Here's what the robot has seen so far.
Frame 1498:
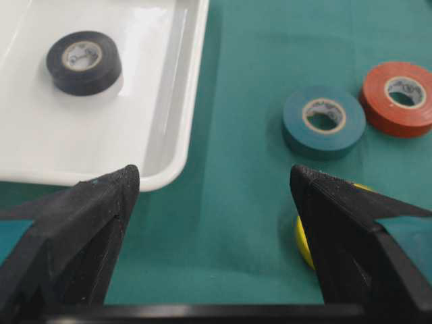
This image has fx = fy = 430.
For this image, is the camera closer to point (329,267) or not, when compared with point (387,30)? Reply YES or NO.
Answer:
YES
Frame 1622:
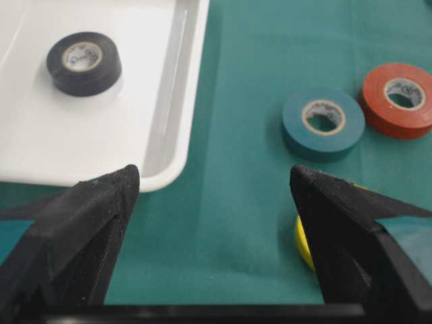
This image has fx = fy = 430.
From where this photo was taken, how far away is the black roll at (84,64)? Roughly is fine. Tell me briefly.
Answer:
I'd say 42 centimeters.
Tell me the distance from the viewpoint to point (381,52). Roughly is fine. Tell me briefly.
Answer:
44 centimeters, roughly.
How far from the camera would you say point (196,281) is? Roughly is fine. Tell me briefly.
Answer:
It's roughly 32 centimeters from the lens.
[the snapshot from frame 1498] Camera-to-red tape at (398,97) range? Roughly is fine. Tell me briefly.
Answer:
About 40 centimeters from the camera.
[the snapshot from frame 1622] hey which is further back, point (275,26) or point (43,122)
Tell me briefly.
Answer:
Point (275,26) is further.
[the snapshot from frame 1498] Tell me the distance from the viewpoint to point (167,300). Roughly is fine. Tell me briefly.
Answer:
Approximately 31 centimeters.
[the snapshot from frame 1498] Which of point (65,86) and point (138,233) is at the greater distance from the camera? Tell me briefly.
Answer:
Point (65,86) is farther.
